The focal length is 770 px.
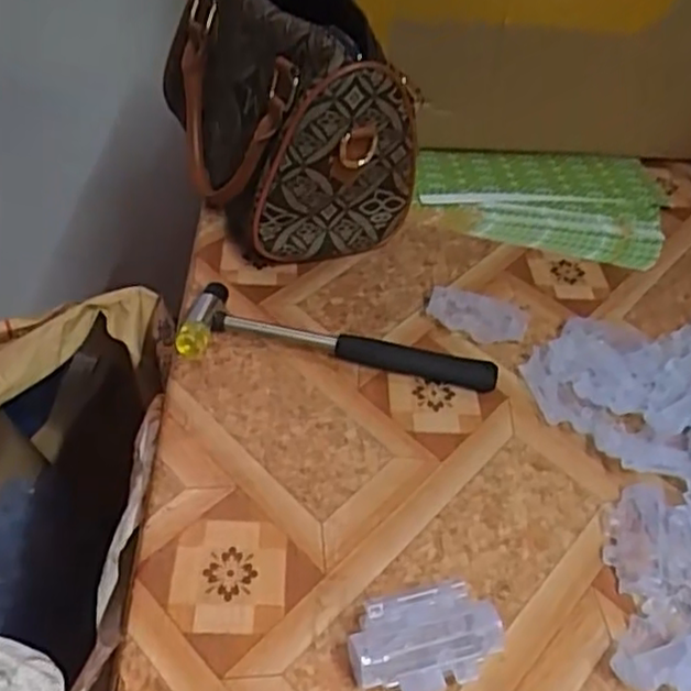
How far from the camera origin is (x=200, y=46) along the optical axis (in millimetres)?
629

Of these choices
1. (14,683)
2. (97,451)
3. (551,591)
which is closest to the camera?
(14,683)

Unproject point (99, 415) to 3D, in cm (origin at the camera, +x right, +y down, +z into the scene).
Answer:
(-35.1, 10.0, 109.3)

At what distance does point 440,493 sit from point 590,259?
0.28 metres

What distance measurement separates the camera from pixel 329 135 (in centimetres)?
52.6

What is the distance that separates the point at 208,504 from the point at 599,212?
1.410 ft

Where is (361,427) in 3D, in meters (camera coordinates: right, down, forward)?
(0.010, 0.051, 0.482)

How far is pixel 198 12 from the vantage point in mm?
645

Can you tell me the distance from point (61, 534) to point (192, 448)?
2.770 ft

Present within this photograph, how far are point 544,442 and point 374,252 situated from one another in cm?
21.4

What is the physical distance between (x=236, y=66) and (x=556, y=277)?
0.30 m

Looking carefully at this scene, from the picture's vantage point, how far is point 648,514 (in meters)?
0.44

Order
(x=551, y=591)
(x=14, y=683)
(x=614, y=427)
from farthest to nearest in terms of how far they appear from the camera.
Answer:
(x=614, y=427) → (x=551, y=591) → (x=14, y=683)

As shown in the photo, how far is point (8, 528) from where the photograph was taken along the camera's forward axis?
1205mm

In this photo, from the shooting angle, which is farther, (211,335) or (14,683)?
(211,335)

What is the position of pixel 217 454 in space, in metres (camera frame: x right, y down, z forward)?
(-0.077, 0.065, 0.458)

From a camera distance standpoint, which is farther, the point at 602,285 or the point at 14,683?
the point at 602,285

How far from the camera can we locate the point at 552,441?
1.600ft

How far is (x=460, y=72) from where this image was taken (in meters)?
0.70

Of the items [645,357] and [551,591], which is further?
[645,357]

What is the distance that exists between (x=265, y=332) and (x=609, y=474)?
0.783ft

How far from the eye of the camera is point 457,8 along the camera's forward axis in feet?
2.21

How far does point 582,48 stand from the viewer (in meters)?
0.69
